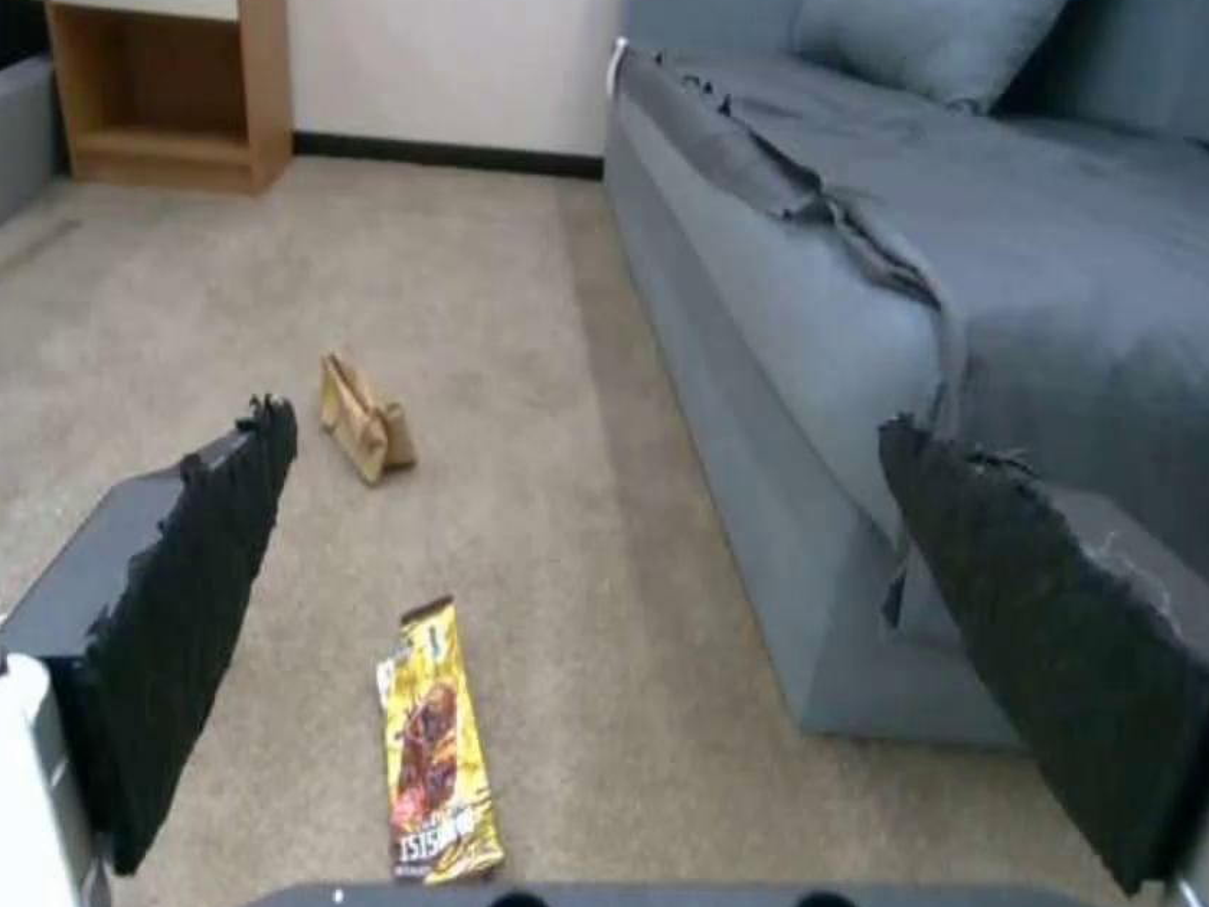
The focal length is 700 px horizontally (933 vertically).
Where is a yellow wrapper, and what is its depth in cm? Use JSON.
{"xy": [447, 841], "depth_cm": 50.0}
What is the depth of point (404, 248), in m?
1.388
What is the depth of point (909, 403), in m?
0.443
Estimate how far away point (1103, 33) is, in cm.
105.8
